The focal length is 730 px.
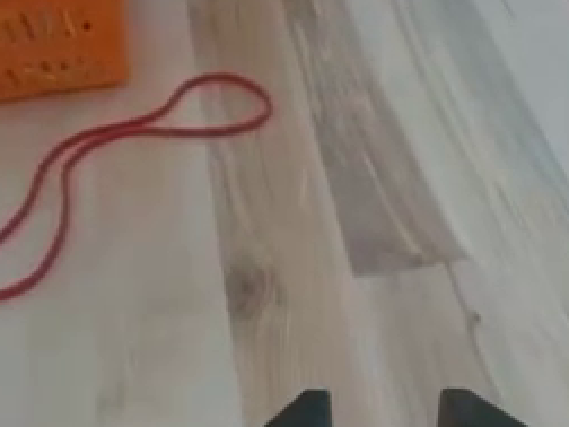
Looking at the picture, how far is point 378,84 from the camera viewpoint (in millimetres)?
314

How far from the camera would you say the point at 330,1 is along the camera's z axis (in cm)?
35.7

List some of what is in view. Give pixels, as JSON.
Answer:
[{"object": "red band", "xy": [109, 132]}]

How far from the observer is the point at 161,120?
12.08 inches

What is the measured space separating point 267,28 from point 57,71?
0.316 ft

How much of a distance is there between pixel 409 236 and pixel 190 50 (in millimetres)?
140

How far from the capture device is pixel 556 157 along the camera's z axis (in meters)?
0.281

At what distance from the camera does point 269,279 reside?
25.1 centimetres

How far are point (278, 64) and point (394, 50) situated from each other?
0.167 ft

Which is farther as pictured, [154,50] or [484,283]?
[154,50]

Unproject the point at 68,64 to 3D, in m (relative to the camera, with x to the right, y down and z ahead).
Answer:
(-0.085, -0.058, 0.303)

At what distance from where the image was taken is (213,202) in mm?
276

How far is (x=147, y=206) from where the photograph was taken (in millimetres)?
277

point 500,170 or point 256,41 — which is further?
point 256,41

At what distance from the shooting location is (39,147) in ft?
0.986

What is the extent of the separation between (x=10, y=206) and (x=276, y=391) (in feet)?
0.424

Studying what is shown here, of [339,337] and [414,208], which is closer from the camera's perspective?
[339,337]

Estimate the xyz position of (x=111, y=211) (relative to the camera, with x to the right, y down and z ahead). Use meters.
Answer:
(-0.064, 0.000, 0.276)
